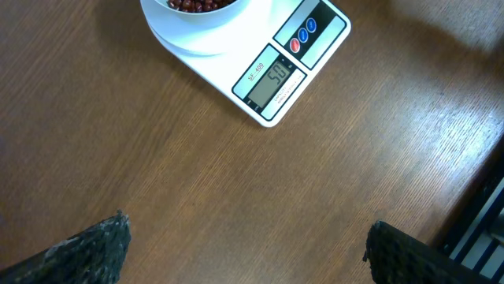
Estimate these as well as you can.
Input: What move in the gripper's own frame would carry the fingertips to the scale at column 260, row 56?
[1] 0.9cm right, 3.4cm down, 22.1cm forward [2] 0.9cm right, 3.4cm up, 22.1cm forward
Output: 2
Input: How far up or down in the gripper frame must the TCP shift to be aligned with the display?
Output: 1.6cm up
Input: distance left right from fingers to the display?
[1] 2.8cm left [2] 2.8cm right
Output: 2
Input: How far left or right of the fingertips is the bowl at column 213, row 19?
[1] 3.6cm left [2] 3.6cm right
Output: 1
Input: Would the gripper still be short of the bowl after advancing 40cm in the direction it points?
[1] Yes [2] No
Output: 2
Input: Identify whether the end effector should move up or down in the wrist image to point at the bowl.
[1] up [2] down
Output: 1
